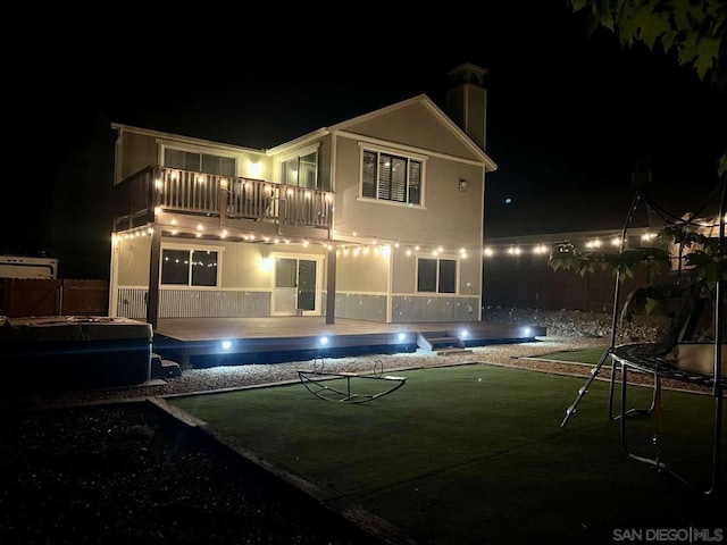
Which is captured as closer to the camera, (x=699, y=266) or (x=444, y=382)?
(x=699, y=266)

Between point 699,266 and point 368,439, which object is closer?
point 699,266

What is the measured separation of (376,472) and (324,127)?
447 inches

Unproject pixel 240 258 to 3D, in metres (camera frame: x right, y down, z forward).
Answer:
(-3.65, -0.42, 16.23)

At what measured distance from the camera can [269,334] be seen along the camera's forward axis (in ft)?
38.7

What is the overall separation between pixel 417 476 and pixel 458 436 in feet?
4.36

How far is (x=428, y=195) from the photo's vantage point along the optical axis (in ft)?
54.8

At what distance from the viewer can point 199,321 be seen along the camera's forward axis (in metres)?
14.3

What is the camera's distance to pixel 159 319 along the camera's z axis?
1455 cm

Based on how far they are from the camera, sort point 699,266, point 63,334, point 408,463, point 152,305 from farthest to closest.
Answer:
point 152,305
point 63,334
point 408,463
point 699,266

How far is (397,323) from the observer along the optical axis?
15.9 meters

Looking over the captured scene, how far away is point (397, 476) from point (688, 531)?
2.12 meters

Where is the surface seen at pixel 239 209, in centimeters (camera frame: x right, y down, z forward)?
(-301, -153, 1327)

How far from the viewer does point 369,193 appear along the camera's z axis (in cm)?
1560

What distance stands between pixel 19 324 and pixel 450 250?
12.2m

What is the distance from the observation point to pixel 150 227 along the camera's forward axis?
12203mm

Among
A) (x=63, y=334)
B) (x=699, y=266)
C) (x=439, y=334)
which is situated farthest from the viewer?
(x=439, y=334)

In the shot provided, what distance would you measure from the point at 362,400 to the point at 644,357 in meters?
3.81

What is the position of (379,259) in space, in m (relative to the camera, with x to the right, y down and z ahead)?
(0.49, -0.39, 16.23)

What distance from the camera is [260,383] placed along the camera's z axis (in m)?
8.98

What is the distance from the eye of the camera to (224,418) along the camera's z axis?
6.58 m

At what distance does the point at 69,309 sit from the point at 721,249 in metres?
15.3

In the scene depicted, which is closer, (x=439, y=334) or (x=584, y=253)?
(x=584, y=253)
